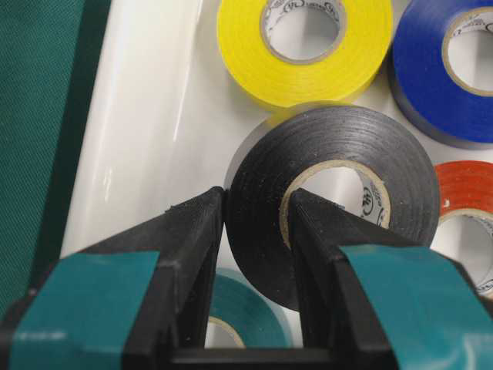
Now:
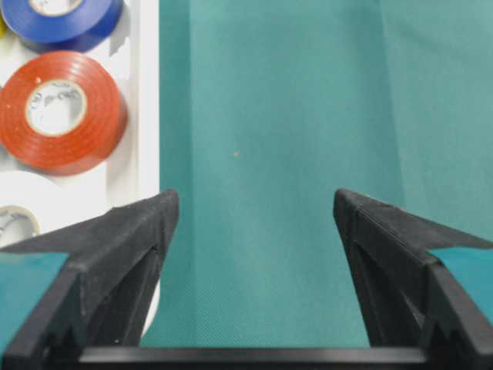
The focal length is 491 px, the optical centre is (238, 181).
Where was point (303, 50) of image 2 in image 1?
out of view
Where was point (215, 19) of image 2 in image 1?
out of view
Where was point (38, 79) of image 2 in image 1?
[446, 202]
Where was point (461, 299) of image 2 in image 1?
on the gripper
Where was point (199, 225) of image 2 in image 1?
out of view
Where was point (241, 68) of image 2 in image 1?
out of view
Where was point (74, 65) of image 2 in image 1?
out of view
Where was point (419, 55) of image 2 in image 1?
out of view
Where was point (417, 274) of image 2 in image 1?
on the gripper
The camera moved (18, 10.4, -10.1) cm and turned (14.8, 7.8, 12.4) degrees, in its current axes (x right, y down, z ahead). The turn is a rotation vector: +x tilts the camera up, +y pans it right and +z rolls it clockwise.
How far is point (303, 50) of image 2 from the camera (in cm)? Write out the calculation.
Same point in image 1: out of view, so can't triangulate
Estimated depth ≈ 31.1 cm
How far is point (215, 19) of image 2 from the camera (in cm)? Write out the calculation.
Same point in image 1: out of view, so can't triangulate
Estimated depth ≈ 32.2 cm
